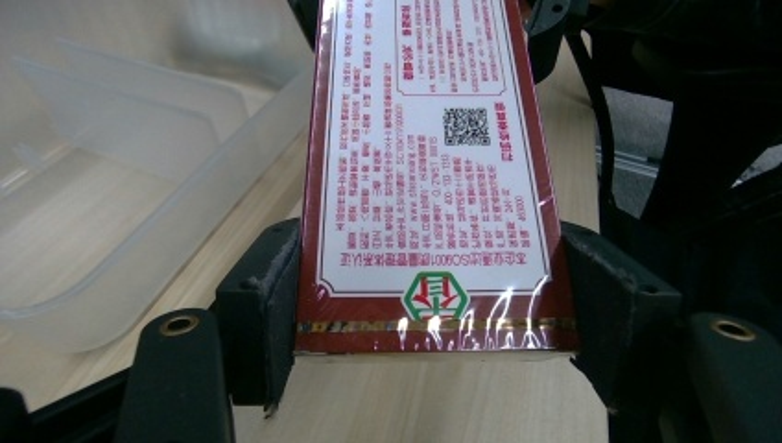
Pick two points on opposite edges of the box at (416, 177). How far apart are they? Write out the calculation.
True span ≈ 5.6 cm
Endpoints: (308, 177), (548, 177)
Apparent span = 548 - 308 = 240 px
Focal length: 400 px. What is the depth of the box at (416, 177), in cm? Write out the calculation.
Distance = focal length × true span / apparent span = 400 × 5.6 / 240 = 9.3 cm
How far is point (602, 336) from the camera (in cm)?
7.5
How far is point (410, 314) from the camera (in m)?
0.083
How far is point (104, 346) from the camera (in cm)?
18.2
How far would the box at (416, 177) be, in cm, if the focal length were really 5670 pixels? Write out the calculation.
Distance = focal length × true span / apparent span = 5670 × 5.6 / 240 = 132.3 cm
